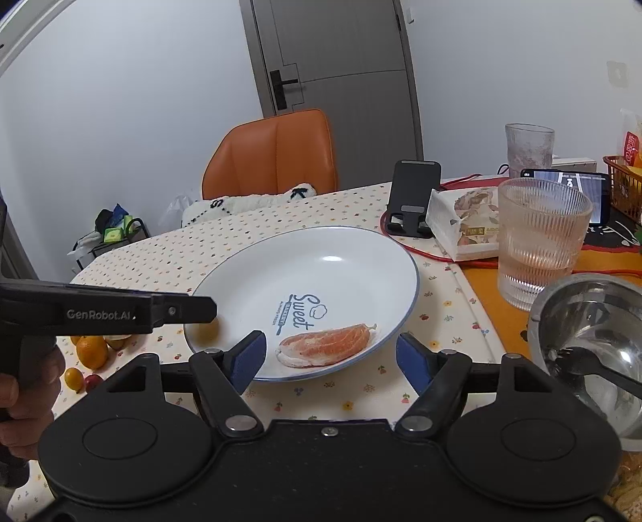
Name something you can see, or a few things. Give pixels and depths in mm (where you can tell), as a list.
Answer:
- peeled pomelo segment [325, 351]: 198 mm
- orange [92, 351]: 233 mm
- plate [321, 257]: 321 mm
- spoon [580, 362]

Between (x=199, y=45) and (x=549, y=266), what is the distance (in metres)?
1.88

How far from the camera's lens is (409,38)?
1.28 meters

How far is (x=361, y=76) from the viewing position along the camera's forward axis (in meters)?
1.42

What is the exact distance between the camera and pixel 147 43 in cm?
116.5

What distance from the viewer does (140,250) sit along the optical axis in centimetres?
51.6

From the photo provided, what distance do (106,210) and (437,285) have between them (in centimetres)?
214.0

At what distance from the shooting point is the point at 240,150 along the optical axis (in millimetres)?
844

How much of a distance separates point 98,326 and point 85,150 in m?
2.22

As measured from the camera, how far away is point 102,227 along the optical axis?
1.58 metres

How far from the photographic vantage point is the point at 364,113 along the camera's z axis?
1.54 m

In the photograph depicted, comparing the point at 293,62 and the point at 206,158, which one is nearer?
the point at 293,62

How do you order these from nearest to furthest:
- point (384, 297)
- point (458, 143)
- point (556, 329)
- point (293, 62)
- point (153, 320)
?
point (153, 320)
point (556, 329)
point (384, 297)
point (458, 143)
point (293, 62)

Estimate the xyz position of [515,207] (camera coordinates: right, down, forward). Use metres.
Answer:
(0.144, -0.045, 0.198)

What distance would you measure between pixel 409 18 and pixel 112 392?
5.957 ft

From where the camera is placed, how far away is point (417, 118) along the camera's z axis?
1.56 meters

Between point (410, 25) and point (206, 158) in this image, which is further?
point (206, 158)

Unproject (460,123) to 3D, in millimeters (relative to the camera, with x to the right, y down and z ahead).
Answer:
(558, -606, 1097)
